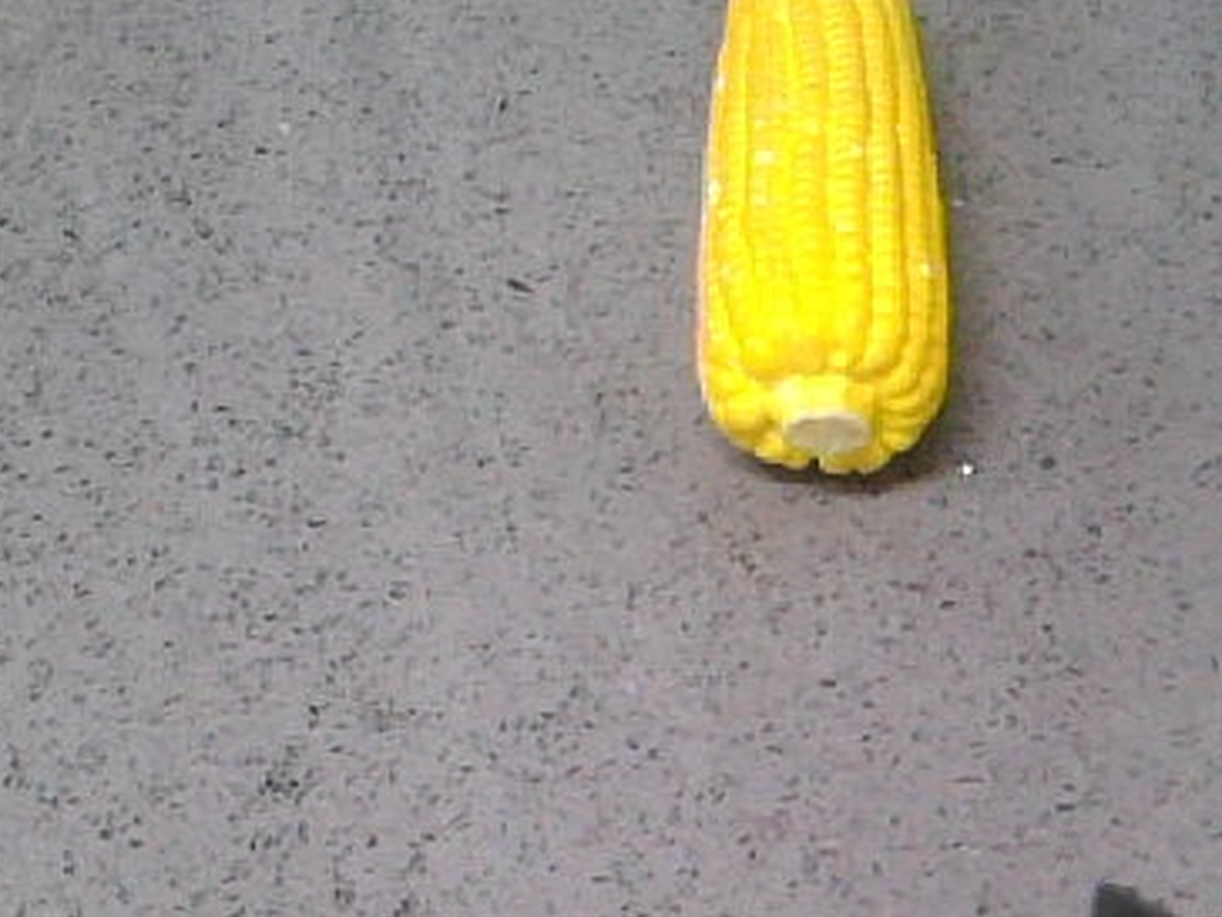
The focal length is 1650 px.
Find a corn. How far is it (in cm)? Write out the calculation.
Position in the image: (824, 226)
Edges: (710, 174), (934, 174)
Span in the image = 934 - 710 = 224 px
True span ~ 4.7 cm
Distance from the camera = focal length * true span / span in the image = 1650 * 4.7 / 224 = 34.6 cm
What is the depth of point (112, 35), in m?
0.428
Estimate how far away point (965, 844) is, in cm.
29.9
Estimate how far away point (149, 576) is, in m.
0.332
